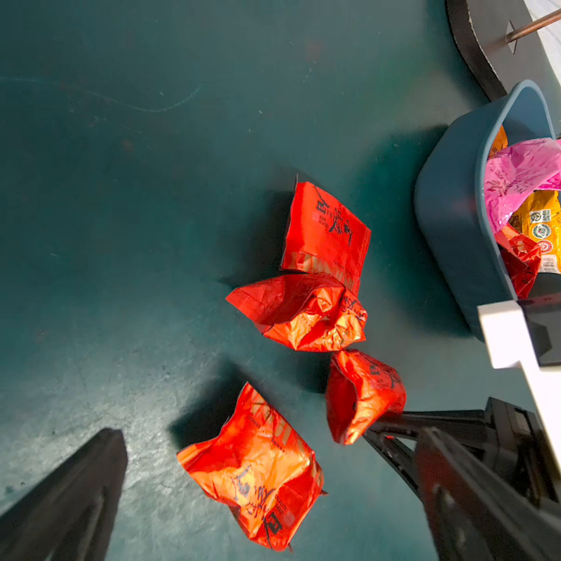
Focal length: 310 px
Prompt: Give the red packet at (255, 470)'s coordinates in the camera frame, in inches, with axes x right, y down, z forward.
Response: (-0.4, 4.0, 6.8)

